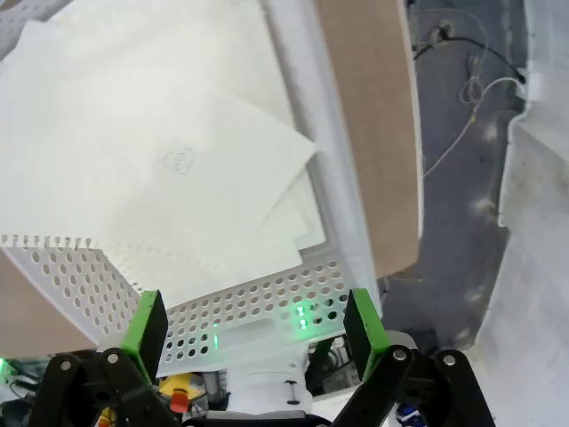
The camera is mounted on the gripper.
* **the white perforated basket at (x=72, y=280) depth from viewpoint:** 20.1 cm.
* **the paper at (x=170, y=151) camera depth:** 20.1 cm.
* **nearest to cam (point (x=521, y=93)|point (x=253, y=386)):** Point (x=253, y=386).
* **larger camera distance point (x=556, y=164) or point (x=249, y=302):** Point (x=556, y=164).
